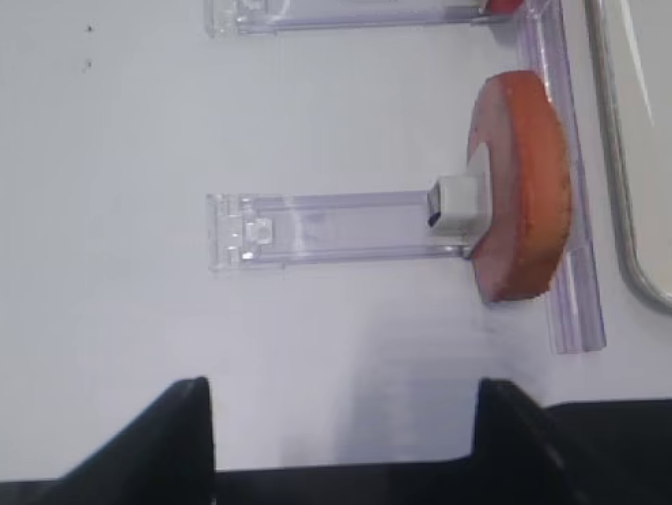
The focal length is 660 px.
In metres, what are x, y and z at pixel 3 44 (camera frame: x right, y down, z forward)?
(-0.173, -0.108, 0.350)

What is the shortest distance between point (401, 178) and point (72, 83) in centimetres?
17.6

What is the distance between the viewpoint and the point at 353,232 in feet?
1.082

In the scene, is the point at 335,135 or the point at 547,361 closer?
the point at 547,361

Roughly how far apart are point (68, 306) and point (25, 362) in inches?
1.24

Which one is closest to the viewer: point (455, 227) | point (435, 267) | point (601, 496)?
point (601, 496)

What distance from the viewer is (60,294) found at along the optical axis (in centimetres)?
32.1

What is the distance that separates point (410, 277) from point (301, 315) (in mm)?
56

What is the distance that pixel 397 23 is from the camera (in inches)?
13.97

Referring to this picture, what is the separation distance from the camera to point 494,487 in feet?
0.347

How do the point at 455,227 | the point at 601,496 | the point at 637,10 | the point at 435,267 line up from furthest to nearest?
1. the point at 637,10
2. the point at 435,267
3. the point at 455,227
4. the point at 601,496

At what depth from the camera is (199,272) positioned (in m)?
0.324

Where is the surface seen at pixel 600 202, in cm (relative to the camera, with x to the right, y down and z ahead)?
(13.1, -2.5, 33.2)

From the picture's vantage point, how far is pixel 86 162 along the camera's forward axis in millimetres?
336

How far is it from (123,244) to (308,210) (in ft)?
0.301

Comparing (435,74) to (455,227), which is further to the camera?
(435,74)

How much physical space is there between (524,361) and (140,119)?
225 mm

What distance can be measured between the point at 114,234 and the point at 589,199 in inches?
9.25

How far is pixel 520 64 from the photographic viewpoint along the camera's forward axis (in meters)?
0.352

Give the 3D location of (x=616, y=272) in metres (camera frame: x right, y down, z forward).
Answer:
(0.137, 0.010, 0.325)

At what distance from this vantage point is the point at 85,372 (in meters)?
0.313

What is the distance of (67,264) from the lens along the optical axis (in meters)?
0.324
